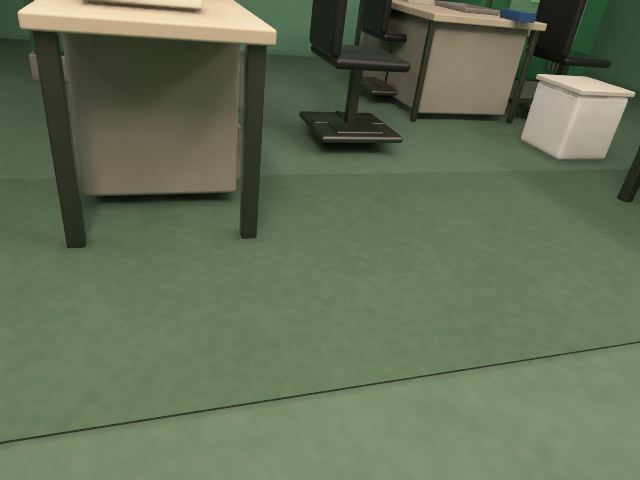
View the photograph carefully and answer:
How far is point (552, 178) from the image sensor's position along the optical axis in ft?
9.439

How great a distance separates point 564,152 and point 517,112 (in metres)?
1.232

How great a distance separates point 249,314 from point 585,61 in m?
3.397

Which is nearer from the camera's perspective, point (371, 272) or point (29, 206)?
point (371, 272)

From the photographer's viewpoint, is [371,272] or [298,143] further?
[298,143]

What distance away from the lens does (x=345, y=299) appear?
5.363 ft

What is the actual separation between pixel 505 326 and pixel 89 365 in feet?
4.011

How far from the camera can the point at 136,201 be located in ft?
6.805

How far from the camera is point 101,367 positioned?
1.268 meters

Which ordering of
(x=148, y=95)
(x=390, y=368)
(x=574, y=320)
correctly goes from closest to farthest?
(x=390, y=368), (x=574, y=320), (x=148, y=95)

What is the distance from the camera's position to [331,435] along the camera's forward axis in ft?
3.848

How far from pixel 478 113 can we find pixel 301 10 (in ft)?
8.147

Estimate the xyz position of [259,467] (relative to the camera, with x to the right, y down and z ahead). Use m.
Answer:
(-0.130, 0.490, 1.080)

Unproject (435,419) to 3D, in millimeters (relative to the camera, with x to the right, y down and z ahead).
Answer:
(288, 447, 1249)

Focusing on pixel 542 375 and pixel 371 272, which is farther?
pixel 371 272

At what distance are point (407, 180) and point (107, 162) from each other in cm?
144.3

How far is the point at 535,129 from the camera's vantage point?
3.340 m

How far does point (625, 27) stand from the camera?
19.762 feet

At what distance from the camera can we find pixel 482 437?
3.988ft

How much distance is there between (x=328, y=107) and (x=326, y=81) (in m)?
0.890

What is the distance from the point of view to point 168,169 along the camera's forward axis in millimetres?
2000

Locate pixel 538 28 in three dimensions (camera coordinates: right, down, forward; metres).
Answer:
(1.529, -1.480, 3.508)

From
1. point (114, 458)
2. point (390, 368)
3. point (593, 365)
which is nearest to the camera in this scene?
point (114, 458)
